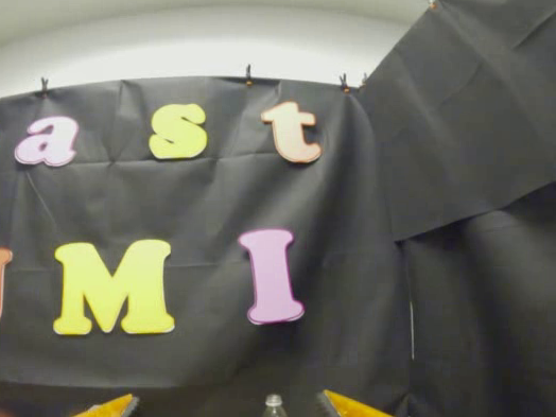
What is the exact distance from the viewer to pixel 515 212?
0.665 meters

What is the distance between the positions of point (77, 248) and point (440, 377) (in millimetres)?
1176

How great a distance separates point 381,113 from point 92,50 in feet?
4.719

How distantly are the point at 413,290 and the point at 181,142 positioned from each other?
941mm

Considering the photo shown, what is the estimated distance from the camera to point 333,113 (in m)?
1.291

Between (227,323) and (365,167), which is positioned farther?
(365,167)

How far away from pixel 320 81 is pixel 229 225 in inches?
33.55

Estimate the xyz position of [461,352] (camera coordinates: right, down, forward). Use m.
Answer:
(0.511, 0.403, 0.751)

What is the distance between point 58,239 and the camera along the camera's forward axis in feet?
2.987

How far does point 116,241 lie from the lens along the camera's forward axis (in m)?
0.962

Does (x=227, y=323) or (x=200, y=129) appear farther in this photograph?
(x=200, y=129)

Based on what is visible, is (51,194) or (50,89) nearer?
(51,194)

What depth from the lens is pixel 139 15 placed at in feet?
5.475

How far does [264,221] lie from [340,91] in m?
0.744

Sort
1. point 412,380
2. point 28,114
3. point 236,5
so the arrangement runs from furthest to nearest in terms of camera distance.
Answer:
point 236,5 > point 28,114 > point 412,380

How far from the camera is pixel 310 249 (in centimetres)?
103.9

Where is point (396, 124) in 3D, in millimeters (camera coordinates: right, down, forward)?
(412, -338, 1113)

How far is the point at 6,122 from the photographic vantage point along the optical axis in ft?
3.260

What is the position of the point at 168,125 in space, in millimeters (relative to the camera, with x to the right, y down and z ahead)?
(-381, -351, 1163)

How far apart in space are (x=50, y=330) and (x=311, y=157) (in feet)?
3.484

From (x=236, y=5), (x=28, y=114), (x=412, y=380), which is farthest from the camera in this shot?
(x=236, y=5)

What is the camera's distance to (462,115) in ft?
2.701

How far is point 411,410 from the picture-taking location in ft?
2.804
